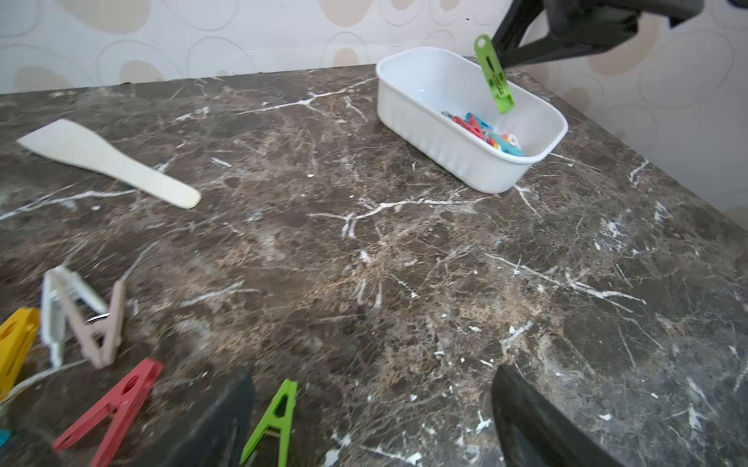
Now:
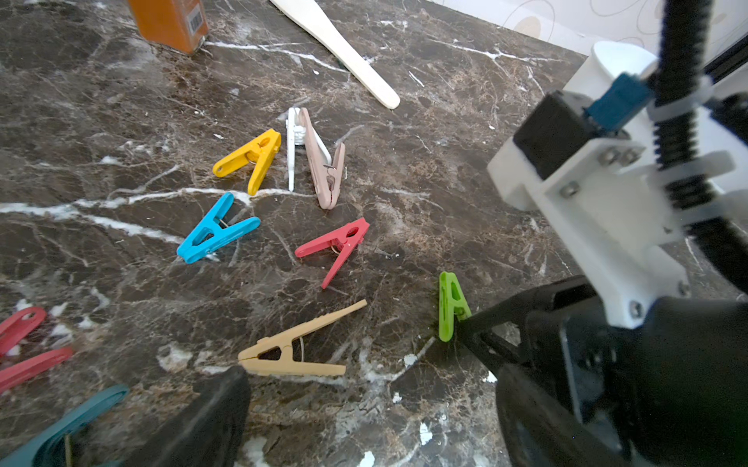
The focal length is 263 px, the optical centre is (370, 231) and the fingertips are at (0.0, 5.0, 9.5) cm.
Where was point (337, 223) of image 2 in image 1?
[123, 375]
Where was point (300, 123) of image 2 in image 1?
[56, 286]
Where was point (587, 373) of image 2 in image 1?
out of view
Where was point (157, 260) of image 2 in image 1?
out of view
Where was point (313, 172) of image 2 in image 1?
[77, 334]
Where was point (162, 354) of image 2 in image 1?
out of view
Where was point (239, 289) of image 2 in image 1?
out of view
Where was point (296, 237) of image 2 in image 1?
[67, 421]
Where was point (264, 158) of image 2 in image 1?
[8, 350]
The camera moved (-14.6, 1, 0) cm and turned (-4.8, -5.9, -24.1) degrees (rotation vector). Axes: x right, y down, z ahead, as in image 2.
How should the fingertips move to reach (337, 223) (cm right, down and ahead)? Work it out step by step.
Same point in image 1: (123, 375)
Lens distortion: small
Corrected for the turn = (123, 375) rotated by (4.8, 5.9, 24.1) degrees = (146, 243)
Shift in x = 146 − 337 = -191 px
Pixels from centre = 146 − 370 = -224 px
Depth = (focal length × move right − pixels from centre × move ahead) / shift = (263 × (-14.6) − (-224) × 0) / (-191) = (-3839.8 − 0) / (-191) = -3839.8 / (-191) = 20.1 cm
Right of the camera = (x − centre x) × depth / focal length = (337 − 370) × 20.1 / 263 = -2.5 cm
Down from the camera = (y − centre y) × depth / focal length = (223 − 231) × 20.1 / 263 = -0.6 cm
Offset = (right, down, depth) − fingertips = (-2.5, -0.6, 20.1) − (0.0, 5.0, 9.5) = (-2.5, -5.6, 10.6) cm
Is that point where the fingertips would close? no
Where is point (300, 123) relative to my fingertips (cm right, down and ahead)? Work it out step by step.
Same point in image 1: (56, 286)
Lens distortion: small
Corrected for the turn = (56, 286) rotated by (4.8, 5.9, 24.1) degrees = (121, 146)
Shift in x = 121 − 300 = -179 px
Pixels from centre = 121 − 370 = -249 px
Depth = (focal length × move right − pixels from centre × move ahead) / shift = (263 × (-14.6) − (-249) × 0) / (-179) = (-3839.8 − 0) / (-179) = -3839.8 / (-179) = 21.5 cm
Right of the camera ≈ -5.7 cm
Down from the camera ≈ -8.3 cm
Offset = (right, down, depth) − fingertips = (-5.7, -8.3, 21.5) − (0.0, 5.0, 9.5) = (-5.7, -13.3, 12.0) cm
Is that point where the fingertips would close? no
